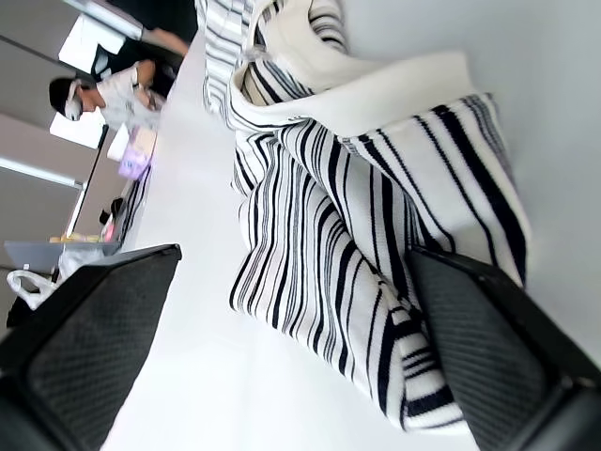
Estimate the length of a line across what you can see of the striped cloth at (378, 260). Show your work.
Physical size ≈ 15.4 cm
Edges: (353, 57), (400, 428)
Apparent size = sqrt((400 - 353)^2 + (428 - 57)^2) = 374 px
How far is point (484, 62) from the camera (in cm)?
10.7
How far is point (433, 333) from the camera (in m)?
0.079
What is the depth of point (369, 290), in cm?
9.4
